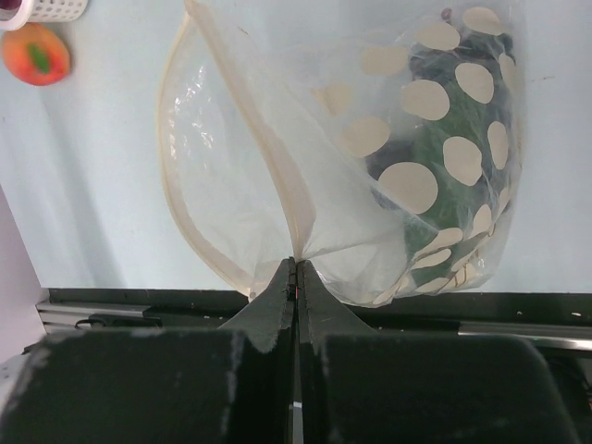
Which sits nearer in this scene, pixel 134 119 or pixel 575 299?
pixel 575 299

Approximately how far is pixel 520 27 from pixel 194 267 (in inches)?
17.91

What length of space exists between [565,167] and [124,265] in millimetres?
608

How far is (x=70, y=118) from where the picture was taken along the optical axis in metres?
0.563

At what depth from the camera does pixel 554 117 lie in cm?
26.8

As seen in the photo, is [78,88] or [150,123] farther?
[78,88]

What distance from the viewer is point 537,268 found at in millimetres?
299

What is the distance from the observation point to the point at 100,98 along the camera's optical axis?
0.516 meters

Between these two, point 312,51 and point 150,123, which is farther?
point 150,123

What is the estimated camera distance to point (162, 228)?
1.741 feet

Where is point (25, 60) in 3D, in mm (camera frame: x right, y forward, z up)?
(-342, 467, 207)

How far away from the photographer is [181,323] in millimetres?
562

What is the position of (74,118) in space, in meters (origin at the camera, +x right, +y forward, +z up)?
(-0.336, 0.559, 0.158)

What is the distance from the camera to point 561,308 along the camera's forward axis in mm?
304

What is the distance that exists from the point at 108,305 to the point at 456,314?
0.601m

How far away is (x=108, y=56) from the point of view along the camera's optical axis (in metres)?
0.484

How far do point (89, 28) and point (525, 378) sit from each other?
0.608m

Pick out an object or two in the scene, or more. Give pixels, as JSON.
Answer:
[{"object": "polka-dot panel", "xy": [448, 154]}]
